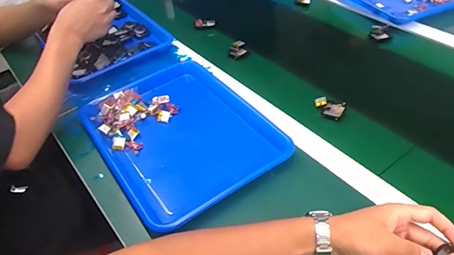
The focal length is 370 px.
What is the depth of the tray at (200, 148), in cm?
63.0
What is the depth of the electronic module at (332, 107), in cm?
65.5
